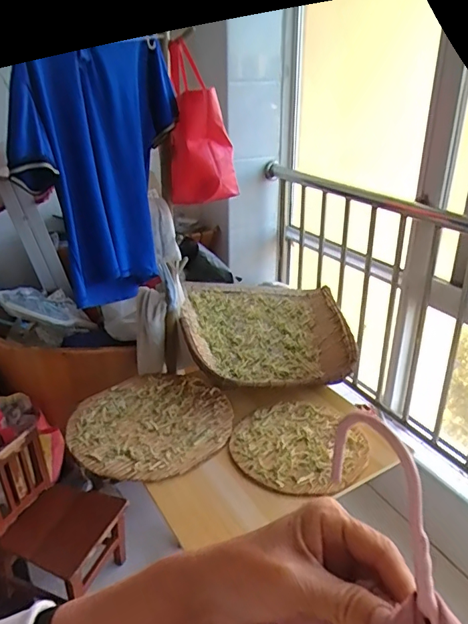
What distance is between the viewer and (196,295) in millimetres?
1769

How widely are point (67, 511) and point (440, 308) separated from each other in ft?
4.407

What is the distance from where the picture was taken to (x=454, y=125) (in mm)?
1348

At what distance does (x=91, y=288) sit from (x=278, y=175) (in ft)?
3.292

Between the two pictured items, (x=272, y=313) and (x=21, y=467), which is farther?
(x=272, y=313)

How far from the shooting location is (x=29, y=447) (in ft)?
4.785

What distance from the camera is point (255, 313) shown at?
180.1 cm

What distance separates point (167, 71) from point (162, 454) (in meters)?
1.035

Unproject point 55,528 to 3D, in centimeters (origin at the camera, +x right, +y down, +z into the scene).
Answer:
(-55.3, 67.1, 149.1)

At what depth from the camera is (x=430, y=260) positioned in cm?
150.3

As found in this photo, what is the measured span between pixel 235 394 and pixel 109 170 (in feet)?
2.476

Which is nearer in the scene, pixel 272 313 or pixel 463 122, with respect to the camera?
pixel 463 122

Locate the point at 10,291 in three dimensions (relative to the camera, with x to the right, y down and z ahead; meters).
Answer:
(-0.794, -0.072, 1.710)

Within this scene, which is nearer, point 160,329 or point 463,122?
point 463,122

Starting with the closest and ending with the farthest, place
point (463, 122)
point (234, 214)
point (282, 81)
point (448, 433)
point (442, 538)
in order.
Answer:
point (463, 122), point (442, 538), point (448, 433), point (282, 81), point (234, 214)

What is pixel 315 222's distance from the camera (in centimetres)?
195.1

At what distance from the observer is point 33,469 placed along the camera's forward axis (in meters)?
1.491

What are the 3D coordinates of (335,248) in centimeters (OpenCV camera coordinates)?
(39.3, -24.6, 185.6)

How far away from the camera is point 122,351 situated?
1670mm

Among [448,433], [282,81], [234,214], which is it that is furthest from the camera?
[234,214]

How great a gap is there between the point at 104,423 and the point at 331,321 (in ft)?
2.807

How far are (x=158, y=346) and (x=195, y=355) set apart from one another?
7.64 inches

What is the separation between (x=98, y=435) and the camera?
137.3 centimetres
